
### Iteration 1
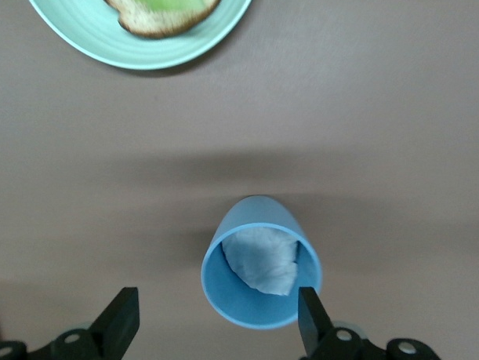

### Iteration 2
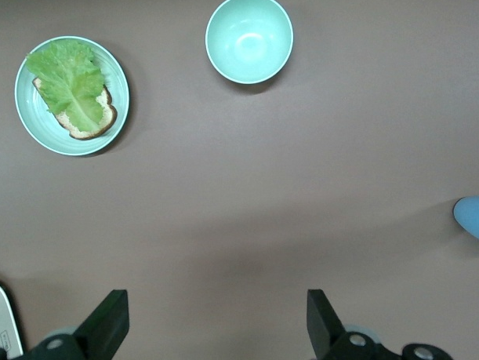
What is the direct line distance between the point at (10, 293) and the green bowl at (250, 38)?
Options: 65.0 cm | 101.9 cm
65.0 cm
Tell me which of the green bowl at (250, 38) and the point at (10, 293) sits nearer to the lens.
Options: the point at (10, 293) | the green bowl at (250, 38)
the green bowl at (250, 38)
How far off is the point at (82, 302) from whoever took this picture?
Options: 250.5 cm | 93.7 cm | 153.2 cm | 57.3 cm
57.3 cm
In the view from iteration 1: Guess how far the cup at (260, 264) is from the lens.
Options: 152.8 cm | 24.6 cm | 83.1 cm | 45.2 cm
24.6 cm
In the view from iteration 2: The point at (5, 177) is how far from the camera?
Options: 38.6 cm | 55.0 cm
55.0 cm
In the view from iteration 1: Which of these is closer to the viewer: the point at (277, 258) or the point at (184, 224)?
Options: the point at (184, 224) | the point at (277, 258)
the point at (277, 258)
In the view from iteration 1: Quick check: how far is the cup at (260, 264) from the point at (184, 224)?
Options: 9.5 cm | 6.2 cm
9.5 cm
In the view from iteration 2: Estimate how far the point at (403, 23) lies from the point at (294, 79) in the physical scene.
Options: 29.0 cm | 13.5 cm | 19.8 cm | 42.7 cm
19.8 cm
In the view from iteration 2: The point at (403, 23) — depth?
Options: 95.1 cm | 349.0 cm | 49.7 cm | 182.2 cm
49.7 cm
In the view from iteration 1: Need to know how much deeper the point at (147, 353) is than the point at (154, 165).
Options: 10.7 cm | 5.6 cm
5.6 cm
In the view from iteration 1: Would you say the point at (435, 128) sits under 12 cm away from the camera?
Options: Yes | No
No
